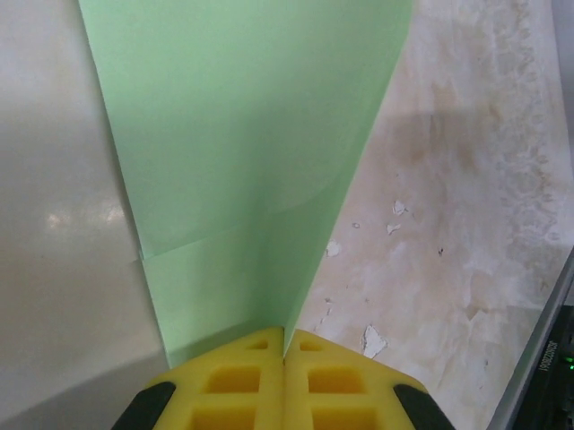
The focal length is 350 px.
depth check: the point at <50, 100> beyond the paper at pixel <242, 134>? Nope.
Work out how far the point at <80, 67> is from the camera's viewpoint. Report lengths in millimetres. It's about 72 mm away.
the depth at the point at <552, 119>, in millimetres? 382 mm.
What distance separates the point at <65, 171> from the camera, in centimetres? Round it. Roughly 7 cm.
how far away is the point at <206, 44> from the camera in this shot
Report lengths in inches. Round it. Maybe 4 in.
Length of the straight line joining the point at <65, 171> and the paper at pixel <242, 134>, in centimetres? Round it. The distance is about 5 cm.
